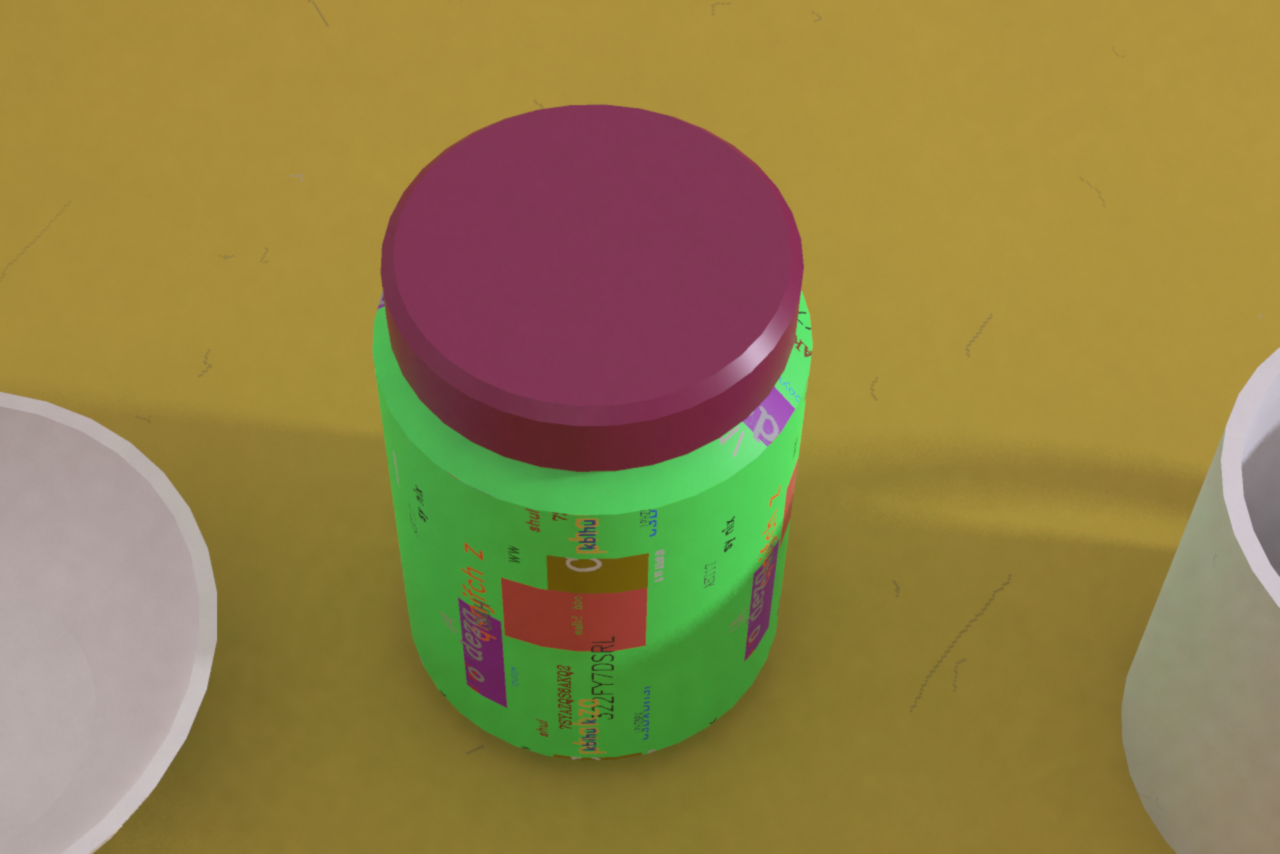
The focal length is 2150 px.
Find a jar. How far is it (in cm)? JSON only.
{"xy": [592, 423], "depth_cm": 29.7}
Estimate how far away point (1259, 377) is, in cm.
33.3
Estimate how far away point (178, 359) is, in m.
0.430
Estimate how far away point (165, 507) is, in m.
0.372
